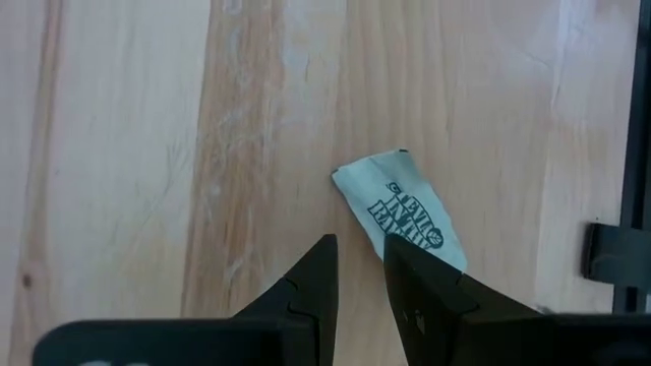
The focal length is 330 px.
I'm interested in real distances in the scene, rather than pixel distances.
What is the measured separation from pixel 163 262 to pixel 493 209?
125 millimetres

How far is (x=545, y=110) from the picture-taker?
14.1 centimetres

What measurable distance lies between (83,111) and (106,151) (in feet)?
0.045

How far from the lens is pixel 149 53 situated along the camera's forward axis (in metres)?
0.104

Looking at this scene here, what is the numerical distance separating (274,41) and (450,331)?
0.102 meters

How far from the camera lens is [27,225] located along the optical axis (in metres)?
0.096

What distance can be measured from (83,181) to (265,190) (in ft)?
0.181

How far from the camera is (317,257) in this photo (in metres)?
0.086

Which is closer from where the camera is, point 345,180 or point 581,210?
point 345,180

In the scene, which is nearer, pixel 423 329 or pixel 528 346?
pixel 528 346

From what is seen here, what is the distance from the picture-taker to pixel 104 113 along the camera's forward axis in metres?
0.101

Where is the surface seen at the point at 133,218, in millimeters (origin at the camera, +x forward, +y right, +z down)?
(103, -61, 10)

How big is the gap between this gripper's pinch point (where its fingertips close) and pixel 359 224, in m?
0.013

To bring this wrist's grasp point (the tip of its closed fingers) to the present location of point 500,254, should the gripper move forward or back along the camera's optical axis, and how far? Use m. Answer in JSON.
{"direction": "forward", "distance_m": 0.026}

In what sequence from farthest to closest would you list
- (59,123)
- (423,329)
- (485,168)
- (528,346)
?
(485,168)
(59,123)
(423,329)
(528,346)

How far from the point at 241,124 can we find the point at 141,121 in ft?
0.101

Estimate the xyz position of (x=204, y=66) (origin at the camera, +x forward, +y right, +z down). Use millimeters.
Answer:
(108, -41, -40)

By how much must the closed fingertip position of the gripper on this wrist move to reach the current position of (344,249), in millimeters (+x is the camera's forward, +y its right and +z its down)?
(10, -4, 4)

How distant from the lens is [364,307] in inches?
4.76

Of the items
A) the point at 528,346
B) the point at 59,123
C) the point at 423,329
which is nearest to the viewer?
the point at 528,346

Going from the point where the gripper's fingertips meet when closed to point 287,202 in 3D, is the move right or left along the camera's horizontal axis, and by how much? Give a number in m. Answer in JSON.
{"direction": "left", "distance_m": 0.024}

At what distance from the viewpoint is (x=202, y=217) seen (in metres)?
0.108

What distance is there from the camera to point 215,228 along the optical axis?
0.109 m

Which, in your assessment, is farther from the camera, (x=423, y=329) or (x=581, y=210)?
(x=581, y=210)

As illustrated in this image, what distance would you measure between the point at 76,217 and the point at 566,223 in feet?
0.613

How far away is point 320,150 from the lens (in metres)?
0.117

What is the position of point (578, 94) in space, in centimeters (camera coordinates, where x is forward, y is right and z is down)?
(14.6, 11.2, -4.1)
